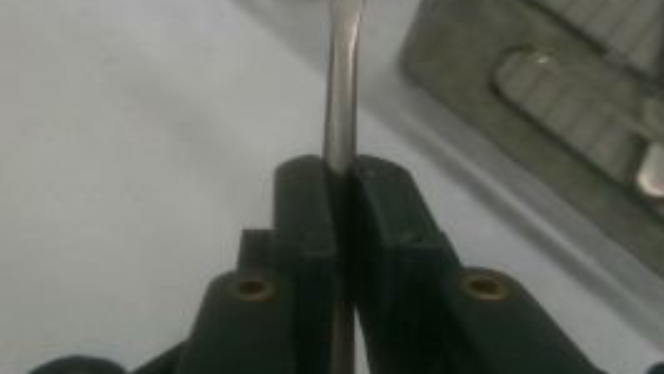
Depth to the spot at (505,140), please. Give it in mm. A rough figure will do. 203 millimetres, roughly.
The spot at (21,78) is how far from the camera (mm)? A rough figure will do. 202 millimetres.
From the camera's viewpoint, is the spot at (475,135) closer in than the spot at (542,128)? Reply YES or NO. NO
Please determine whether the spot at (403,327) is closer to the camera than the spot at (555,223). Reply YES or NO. YES
